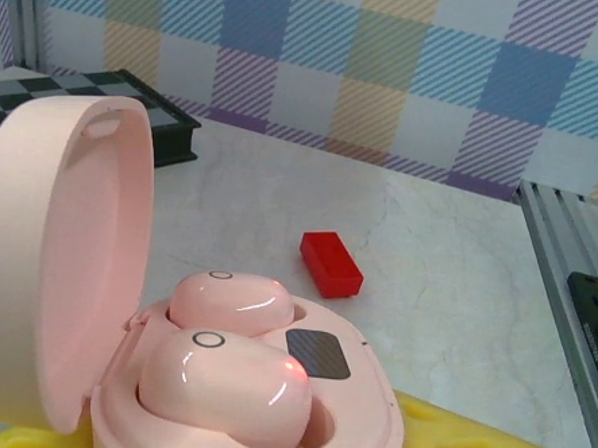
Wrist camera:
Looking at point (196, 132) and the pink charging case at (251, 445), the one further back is point (196, 132).
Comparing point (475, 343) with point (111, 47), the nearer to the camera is point (475, 343).
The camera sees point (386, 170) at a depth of 26.4 inches.
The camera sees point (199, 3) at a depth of 27.7 inches.
